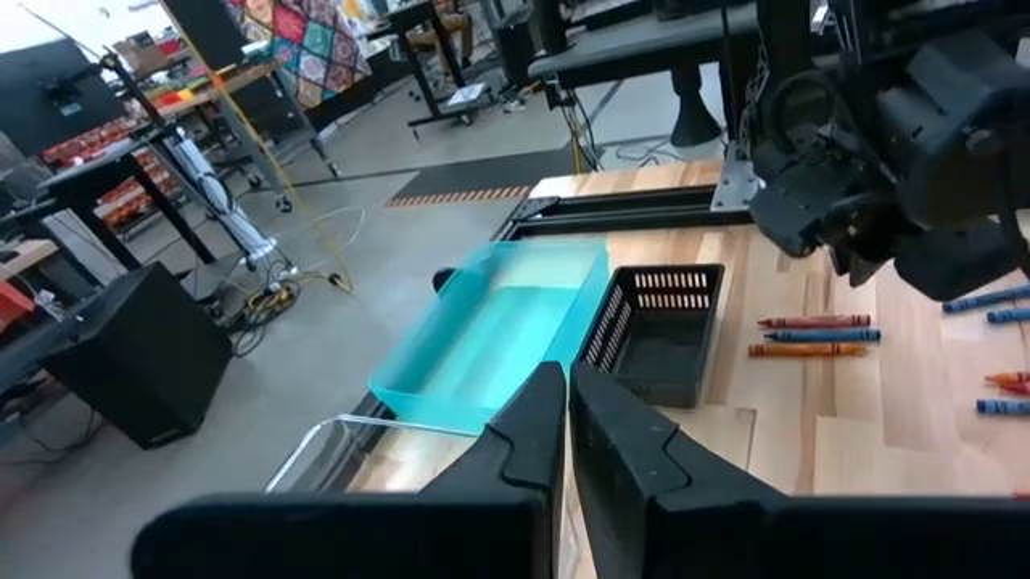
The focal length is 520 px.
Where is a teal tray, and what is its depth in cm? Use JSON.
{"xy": [506, 322], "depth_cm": 64.1}
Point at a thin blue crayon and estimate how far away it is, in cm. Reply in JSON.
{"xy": [988, 407], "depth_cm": 36.6}
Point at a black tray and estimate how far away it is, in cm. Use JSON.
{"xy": [649, 336], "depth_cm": 53.9}
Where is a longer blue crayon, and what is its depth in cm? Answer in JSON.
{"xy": [848, 335], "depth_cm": 45.2}
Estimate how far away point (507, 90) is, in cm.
454.9
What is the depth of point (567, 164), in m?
3.131
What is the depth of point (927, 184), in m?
0.252
